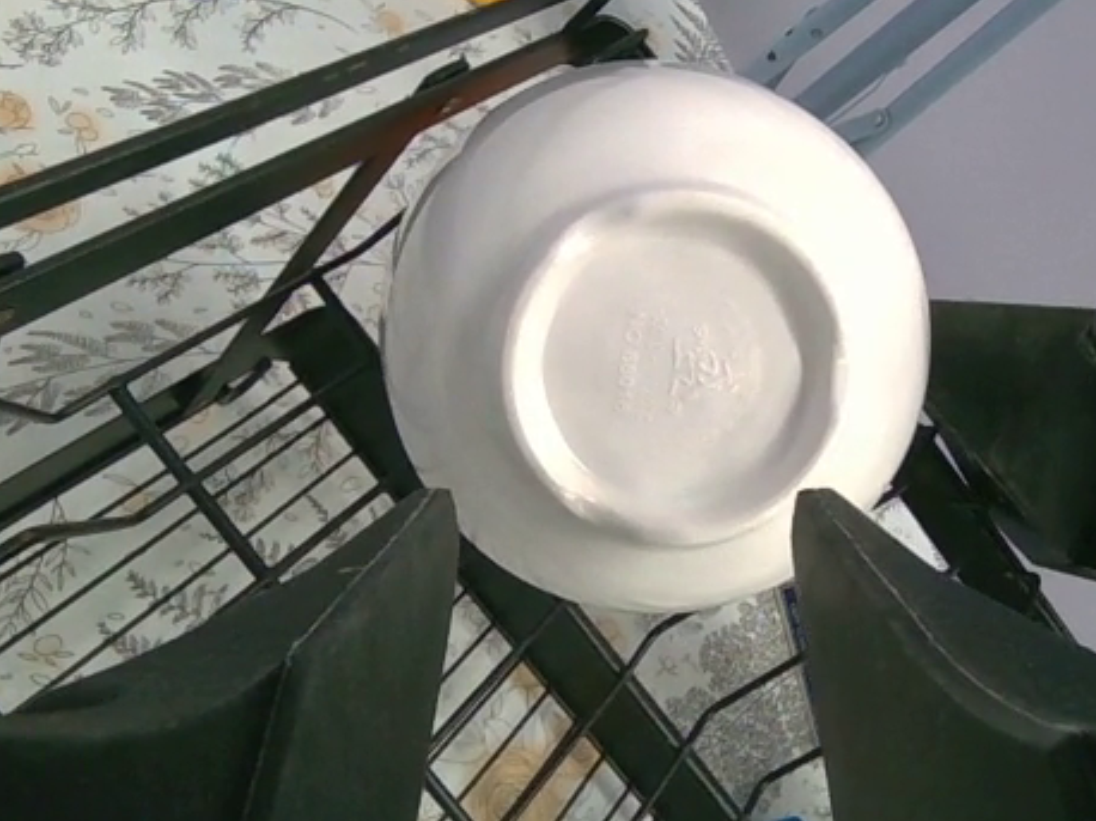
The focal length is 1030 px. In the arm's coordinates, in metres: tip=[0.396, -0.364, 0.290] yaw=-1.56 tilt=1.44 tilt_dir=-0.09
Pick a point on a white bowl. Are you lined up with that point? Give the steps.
White bowl: pixel (656, 309)
Spot straight below the gripper: (127, 759)
Offset right in the picture ≈ 0.008 m
Offset up in the picture ≈ 0.038 m
Picture right, in the arm's axes = (cos(yaw), sin(yaw)) = (cos(-1.56), sin(-1.56)) = (0.011, -1.000)
Picture up, in the arm's axes = (-sin(yaw), cos(yaw)) = (1.000, 0.011)
Move = offset right · picture right + offset up · picture up = 0.008 · (0.011, -1.000) + 0.038 · (1.000, 0.011) = (0.038, -0.008) m
Target = tip + move = (0.396, -0.364) + (0.038, -0.008) = (0.434, -0.372) m
Distance to move = √(0.038² + (-0.008)²) = 0.039 m
Lined up (within 0.02 m)? 0.039 ≥ 0.02, so no
